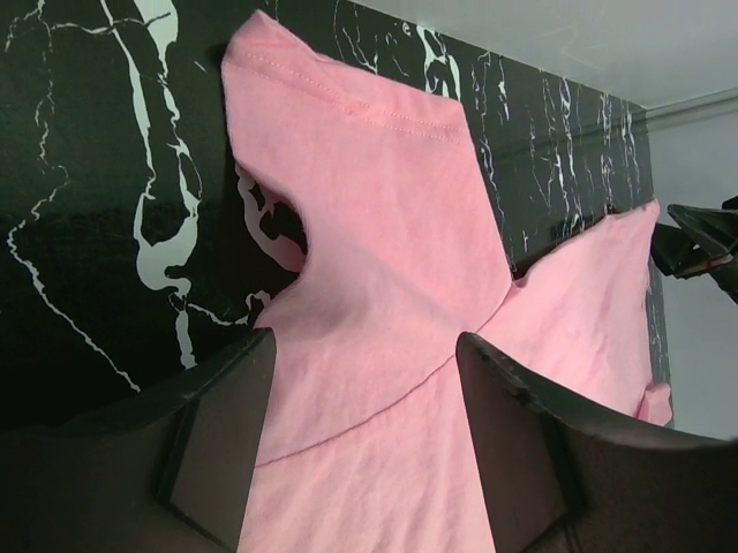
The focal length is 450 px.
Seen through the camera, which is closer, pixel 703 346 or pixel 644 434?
pixel 644 434

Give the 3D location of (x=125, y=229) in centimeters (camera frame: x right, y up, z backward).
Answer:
(-7.0, 1.5, -12.8)

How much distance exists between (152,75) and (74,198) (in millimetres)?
45

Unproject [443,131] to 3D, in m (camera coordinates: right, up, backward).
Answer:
(0.037, 0.076, -0.227)

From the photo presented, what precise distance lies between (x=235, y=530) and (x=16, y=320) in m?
0.08

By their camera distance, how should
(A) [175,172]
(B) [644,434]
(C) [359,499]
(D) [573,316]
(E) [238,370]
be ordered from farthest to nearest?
1. (D) [573,316]
2. (C) [359,499]
3. (A) [175,172]
4. (E) [238,370]
5. (B) [644,434]

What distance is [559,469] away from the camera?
71mm

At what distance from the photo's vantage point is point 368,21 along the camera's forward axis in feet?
0.69

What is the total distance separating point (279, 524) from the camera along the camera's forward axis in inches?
6.34

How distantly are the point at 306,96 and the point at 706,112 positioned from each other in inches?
29.50

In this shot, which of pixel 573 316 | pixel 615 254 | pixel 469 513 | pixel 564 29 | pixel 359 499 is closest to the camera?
pixel 359 499

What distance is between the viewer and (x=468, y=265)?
0.26 metres

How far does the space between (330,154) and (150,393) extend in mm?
124

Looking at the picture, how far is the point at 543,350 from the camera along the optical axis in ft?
1.11

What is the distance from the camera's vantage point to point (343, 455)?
0.606 feet

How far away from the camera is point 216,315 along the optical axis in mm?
148

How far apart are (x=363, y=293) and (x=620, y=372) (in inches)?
17.25

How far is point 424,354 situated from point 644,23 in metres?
0.27

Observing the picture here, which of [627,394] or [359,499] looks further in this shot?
[627,394]

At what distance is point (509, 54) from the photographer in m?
0.32

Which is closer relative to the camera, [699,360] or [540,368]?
[540,368]

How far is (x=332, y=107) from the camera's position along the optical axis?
18.3 centimetres

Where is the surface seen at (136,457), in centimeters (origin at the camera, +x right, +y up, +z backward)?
(-3.3, -2.5, -6.4)
